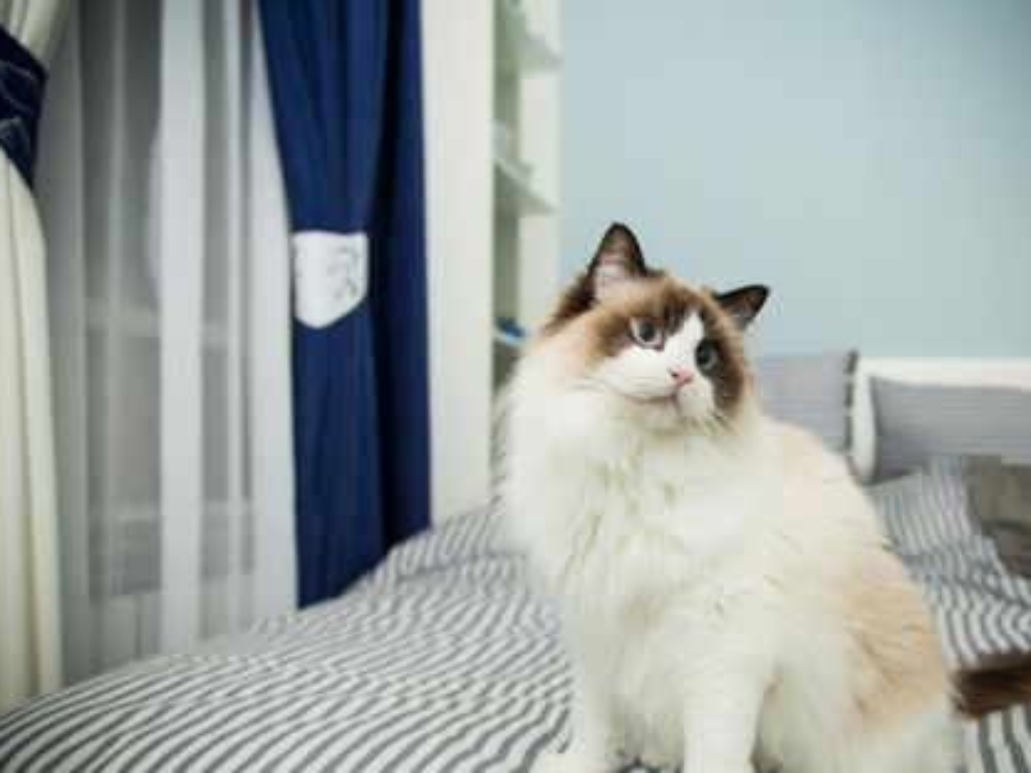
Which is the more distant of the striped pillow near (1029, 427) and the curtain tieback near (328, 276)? striped pillow
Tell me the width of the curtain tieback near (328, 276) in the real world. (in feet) 0.4
